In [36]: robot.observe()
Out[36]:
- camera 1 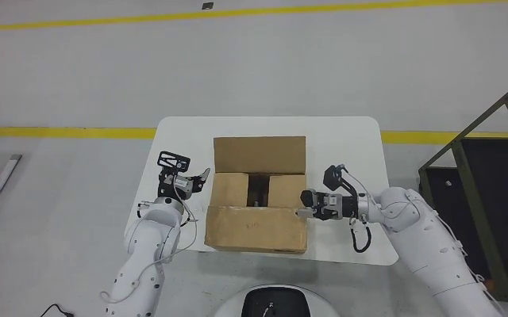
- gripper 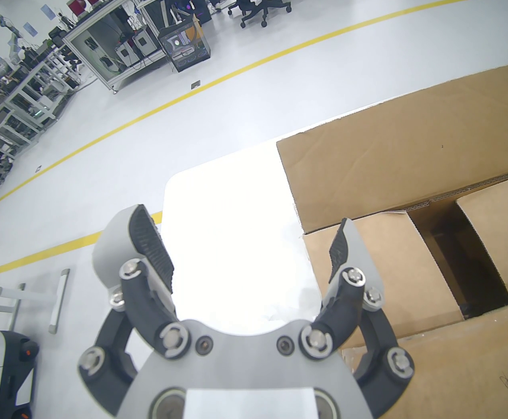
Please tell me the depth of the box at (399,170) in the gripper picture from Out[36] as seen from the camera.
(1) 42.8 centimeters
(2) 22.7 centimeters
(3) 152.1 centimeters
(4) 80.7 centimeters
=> (2) 22.7 centimeters
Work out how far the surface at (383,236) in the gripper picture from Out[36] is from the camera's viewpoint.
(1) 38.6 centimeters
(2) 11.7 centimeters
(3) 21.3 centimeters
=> (3) 21.3 centimeters
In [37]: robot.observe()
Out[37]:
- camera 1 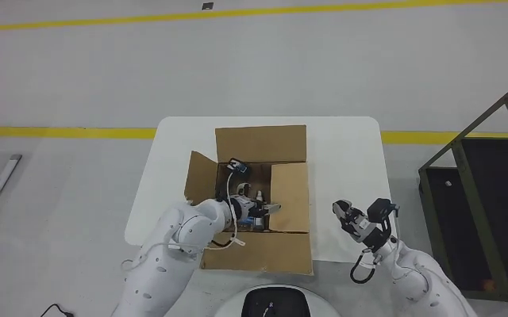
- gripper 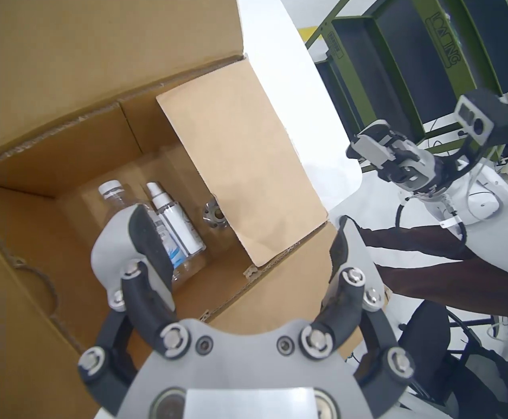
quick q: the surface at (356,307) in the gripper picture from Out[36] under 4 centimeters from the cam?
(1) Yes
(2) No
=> (2) No
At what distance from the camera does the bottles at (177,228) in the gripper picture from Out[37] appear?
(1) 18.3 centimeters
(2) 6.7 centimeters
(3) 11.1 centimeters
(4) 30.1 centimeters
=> (4) 30.1 centimeters
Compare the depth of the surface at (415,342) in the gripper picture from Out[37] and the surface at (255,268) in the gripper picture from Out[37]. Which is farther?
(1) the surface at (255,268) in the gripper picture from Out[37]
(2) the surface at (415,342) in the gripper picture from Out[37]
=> (2) the surface at (415,342) in the gripper picture from Out[37]
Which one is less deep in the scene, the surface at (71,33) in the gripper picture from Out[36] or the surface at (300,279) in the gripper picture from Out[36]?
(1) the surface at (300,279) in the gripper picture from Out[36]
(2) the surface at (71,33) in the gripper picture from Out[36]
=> (1) the surface at (300,279) in the gripper picture from Out[36]
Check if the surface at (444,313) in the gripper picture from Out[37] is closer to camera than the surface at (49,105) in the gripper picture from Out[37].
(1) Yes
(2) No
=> (2) No
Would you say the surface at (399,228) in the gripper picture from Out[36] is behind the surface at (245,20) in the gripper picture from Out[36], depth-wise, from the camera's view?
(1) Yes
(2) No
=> (2) No
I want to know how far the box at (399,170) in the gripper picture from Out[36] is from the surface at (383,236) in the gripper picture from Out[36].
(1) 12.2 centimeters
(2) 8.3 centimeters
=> (2) 8.3 centimeters
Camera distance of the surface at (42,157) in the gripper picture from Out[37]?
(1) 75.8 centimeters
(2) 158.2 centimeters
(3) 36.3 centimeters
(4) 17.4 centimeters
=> (4) 17.4 centimeters
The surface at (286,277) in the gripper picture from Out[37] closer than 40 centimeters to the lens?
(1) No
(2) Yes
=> (2) Yes
